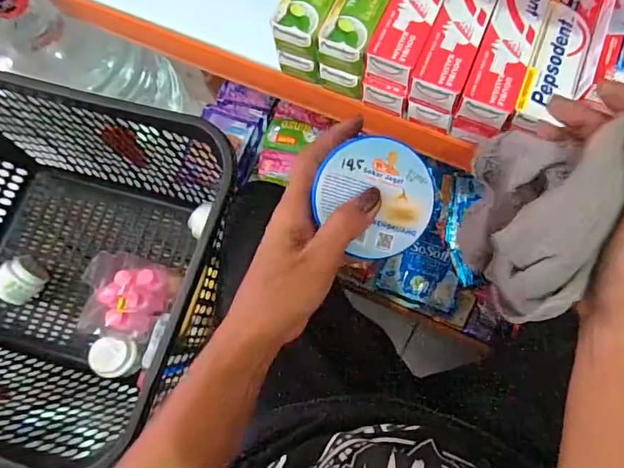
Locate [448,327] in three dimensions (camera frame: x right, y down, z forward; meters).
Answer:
(0.263, 0.177, 0.826)

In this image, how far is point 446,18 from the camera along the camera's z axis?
15.33 inches

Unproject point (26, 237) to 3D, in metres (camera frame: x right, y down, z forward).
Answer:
(-0.507, 0.004, 0.903)

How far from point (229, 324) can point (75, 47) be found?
707 millimetres

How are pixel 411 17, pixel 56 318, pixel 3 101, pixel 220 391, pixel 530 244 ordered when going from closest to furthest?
pixel 530 244 → pixel 220 391 → pixel 411 17 → pixel 3 101 → pixel 56 318

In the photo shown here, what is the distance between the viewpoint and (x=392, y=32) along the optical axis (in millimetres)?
391

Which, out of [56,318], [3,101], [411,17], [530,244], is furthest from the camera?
[56,318]

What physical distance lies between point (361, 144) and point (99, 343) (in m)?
0.668

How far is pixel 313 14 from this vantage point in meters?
0.408

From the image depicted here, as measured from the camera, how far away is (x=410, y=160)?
10.84 inches

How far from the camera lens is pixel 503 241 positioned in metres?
0.233

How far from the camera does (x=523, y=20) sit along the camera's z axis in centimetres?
38.0

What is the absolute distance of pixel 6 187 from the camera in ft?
2.967

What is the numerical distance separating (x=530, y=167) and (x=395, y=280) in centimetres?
57.7

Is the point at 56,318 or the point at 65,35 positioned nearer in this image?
the point at 65,35

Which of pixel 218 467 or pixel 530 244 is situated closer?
pixel 530 244

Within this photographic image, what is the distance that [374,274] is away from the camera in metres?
0.825

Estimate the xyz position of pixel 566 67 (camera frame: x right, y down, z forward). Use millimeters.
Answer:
(225, -146, 363)

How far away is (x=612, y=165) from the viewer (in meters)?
0.205

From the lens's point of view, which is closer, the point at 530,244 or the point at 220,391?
the point at 530,244

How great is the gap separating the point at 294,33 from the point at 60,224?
0.689 meters

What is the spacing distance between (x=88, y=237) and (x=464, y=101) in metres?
0.767
